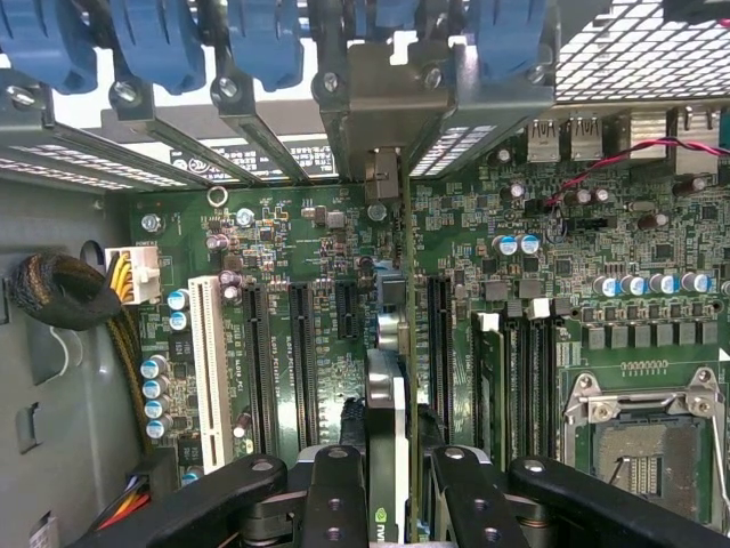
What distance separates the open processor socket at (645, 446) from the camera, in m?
0.207
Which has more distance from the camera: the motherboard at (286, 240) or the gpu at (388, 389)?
motherboard
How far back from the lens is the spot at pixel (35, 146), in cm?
10.3
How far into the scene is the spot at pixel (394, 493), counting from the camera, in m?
0.127
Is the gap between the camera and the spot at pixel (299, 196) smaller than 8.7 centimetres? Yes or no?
No
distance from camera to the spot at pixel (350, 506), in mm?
82
